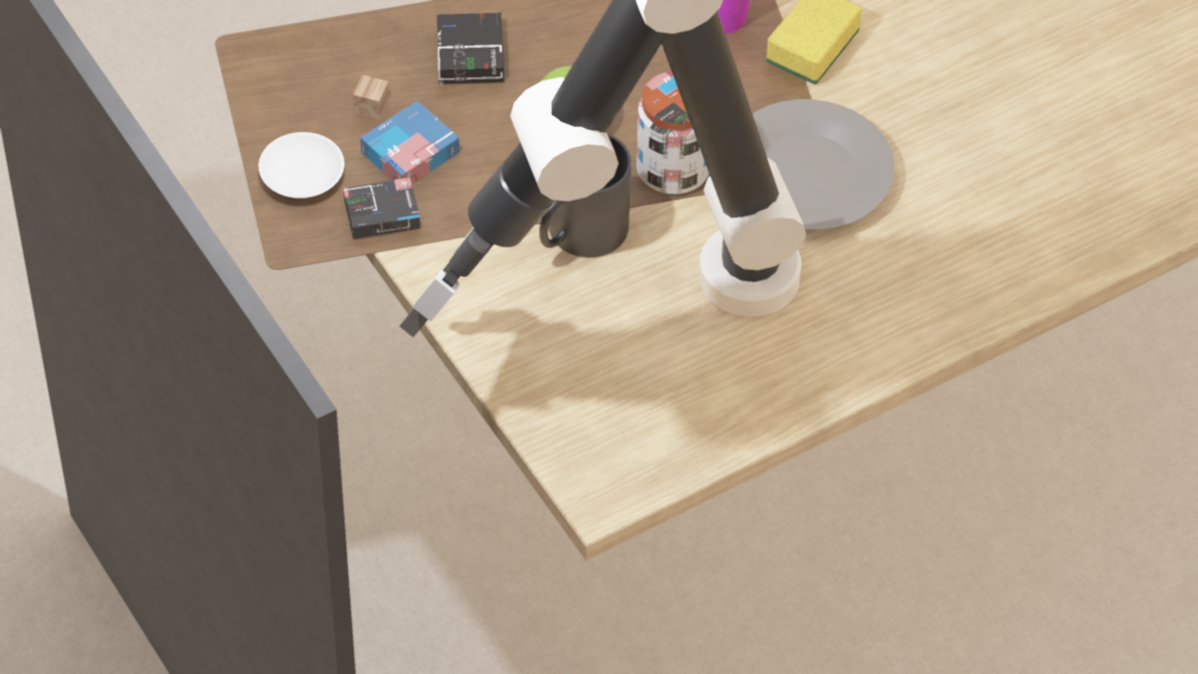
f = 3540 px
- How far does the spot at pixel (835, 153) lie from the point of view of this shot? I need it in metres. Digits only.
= 3.93
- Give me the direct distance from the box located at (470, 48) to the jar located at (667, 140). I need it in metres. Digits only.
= 0.30
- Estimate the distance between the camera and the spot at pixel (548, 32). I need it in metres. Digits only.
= 4.04
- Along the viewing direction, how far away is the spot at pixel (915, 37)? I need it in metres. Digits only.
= 4.05
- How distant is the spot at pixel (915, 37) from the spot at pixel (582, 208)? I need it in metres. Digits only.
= 0.51
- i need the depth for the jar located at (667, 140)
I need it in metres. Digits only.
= 3.82
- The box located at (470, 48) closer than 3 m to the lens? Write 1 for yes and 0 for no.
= 0
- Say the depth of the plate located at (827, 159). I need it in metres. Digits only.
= 3.93
